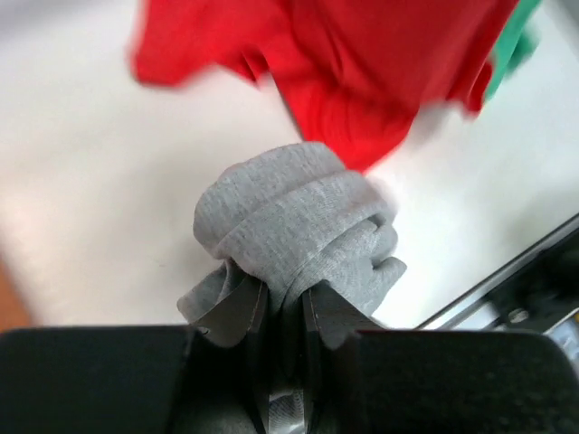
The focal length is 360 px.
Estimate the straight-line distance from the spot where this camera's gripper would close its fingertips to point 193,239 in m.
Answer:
0.245

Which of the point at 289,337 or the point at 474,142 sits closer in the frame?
the point at 289,337

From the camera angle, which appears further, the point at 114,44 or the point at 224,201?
the point at 114,44

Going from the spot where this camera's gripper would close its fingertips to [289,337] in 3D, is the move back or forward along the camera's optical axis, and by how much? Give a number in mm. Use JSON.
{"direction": "back", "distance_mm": 41}

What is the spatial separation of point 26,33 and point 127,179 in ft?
0.632

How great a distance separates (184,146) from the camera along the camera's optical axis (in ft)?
1.257

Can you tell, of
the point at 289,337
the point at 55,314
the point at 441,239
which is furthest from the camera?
the point at 441,239

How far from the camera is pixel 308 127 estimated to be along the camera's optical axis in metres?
0.396

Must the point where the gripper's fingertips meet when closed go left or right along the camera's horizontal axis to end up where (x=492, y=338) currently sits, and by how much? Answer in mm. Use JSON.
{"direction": "right", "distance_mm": 21}

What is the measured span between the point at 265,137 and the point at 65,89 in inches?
8.59

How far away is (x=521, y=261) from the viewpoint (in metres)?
0.419

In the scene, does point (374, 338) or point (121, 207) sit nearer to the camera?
point (374, 338)

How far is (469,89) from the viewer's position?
31.8 cm

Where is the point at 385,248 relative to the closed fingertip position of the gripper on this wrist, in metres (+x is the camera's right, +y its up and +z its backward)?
(0.043, 0.006, -0.008)

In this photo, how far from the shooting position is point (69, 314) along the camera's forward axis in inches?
13.73

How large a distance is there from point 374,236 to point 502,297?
0.344 meters

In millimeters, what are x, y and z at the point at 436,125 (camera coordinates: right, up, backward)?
(175, 118, -426)

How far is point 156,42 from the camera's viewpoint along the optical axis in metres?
0.376

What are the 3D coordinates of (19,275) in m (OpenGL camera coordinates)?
(-0.269, -0.052, -0.347)

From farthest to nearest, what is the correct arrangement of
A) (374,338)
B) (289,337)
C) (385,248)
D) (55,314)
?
1. (55,314)
2. (385,248)
3. (289,337)
4. (374,338)

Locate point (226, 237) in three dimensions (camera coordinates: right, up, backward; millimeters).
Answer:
(-21, -5, -117)

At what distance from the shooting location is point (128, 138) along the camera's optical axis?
37.6 cm

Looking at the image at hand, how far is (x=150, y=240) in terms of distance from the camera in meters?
0.367

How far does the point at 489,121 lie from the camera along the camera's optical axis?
436 mm

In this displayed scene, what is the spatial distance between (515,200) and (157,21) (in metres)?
0.464

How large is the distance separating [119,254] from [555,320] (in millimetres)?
489

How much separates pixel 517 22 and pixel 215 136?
1.065ft
